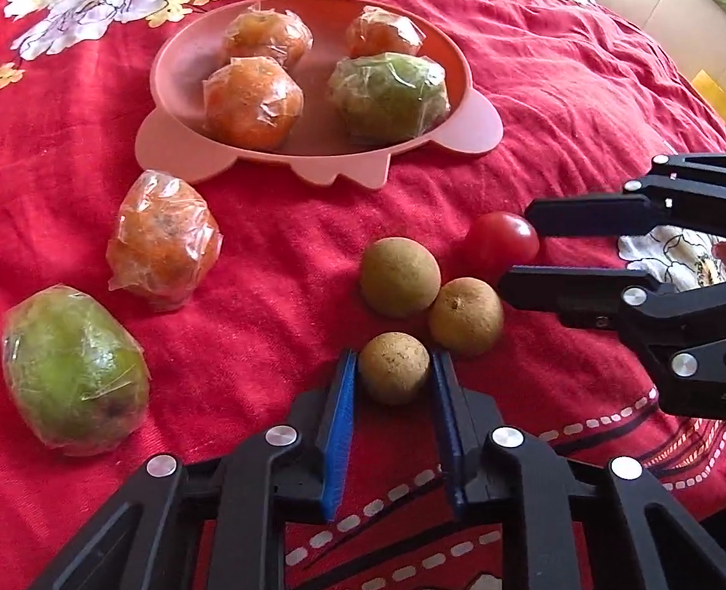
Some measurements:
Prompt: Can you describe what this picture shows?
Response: Two black robotic grippers reach toward small round items on a patterned cloth, with plastic-wrapped produce lying nearby and on a plate-like dish.

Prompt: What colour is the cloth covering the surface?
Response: The cloth is mostly red.

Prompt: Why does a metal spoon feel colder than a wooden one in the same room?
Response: Metal conducts heat away from your hand faster than wood does.

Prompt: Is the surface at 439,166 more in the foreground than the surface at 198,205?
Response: No.

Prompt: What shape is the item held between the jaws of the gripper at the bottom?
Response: It is round, like a small ball.

